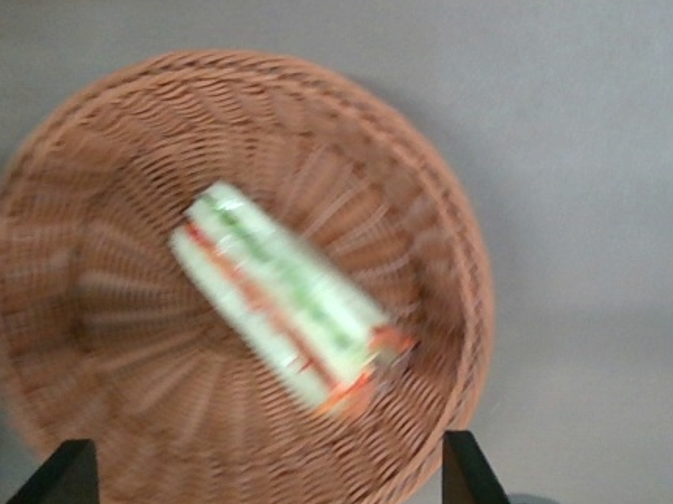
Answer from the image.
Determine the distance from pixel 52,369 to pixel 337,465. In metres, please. 0.185 metres.
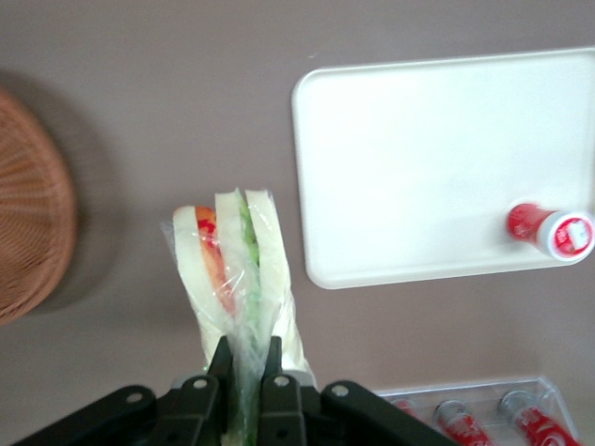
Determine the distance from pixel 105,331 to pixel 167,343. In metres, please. 0.082 metres.
